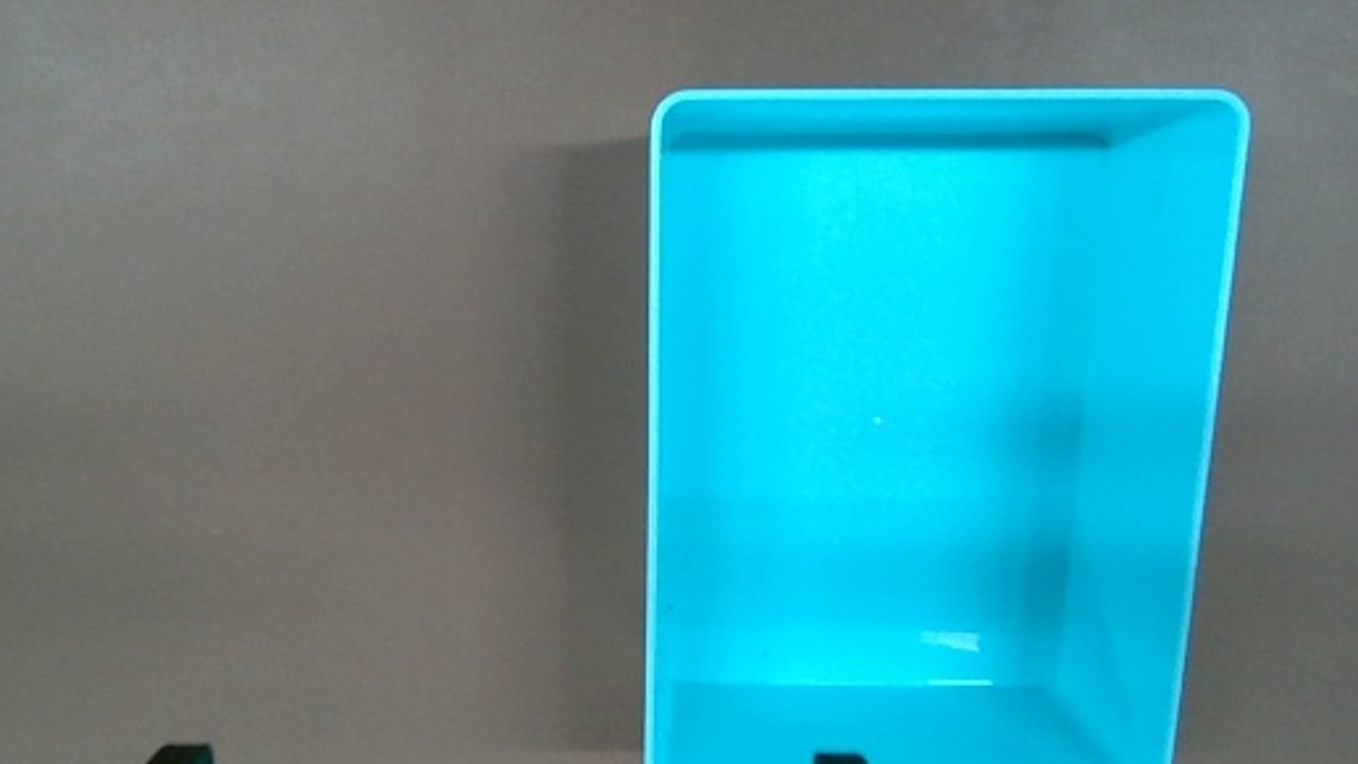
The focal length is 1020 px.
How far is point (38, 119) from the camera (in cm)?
48.0
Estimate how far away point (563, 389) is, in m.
0.494
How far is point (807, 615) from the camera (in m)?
0.513
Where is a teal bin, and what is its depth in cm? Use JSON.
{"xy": [936, 305], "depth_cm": 48.1}
